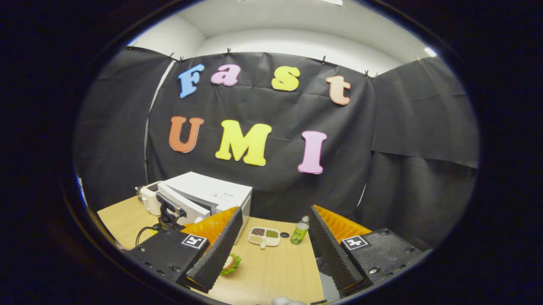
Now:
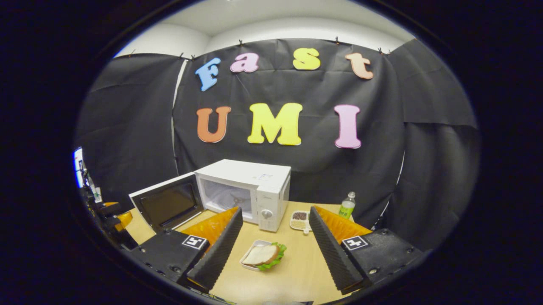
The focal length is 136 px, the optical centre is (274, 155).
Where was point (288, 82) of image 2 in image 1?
[262, 102]
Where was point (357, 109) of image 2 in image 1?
[324, 136]
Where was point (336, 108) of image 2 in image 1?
[303, 134]
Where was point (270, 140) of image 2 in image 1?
[237, 158]
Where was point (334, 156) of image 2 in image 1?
[296, 180]
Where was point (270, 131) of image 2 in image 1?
[237, 149]
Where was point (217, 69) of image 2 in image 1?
[199, 77]
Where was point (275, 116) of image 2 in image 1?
[244, 135]
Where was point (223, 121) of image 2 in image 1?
[195, 132]
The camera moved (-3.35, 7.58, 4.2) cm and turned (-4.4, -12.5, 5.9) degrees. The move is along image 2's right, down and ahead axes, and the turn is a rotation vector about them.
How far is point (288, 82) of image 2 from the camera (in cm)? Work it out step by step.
Match in image 1: (262, 102)
Lens distortion: too large to triangulate
Depth ≈ 77.5 cm
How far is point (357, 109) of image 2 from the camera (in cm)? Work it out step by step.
Match in image 1: (324, 136)
Lens distortion: too large to triangulate
Depth ≈ 67.5 cm
